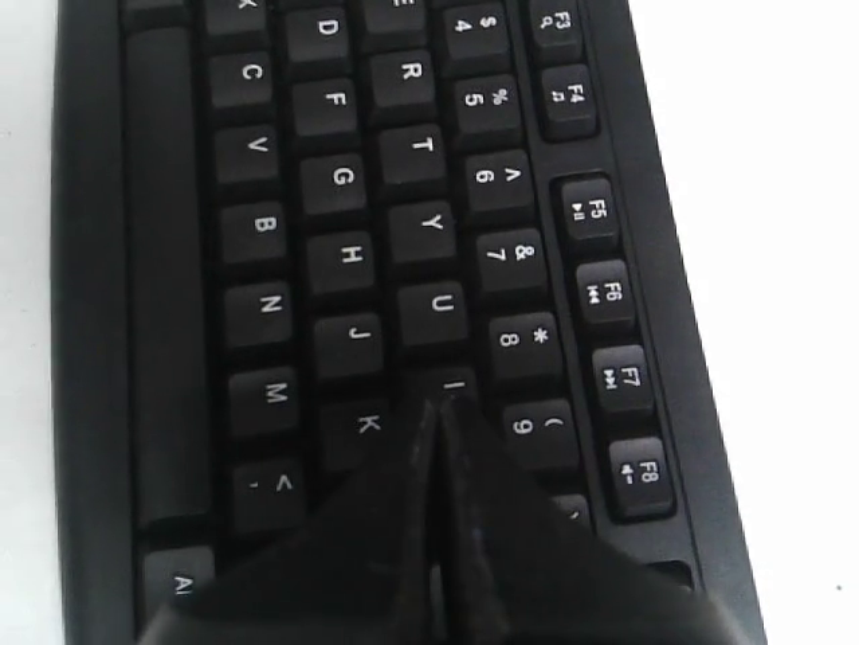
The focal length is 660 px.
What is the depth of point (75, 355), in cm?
14.8
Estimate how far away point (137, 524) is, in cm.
13.8
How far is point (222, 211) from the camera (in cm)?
15.1
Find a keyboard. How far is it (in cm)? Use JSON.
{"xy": [336, 208], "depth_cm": 15.1}
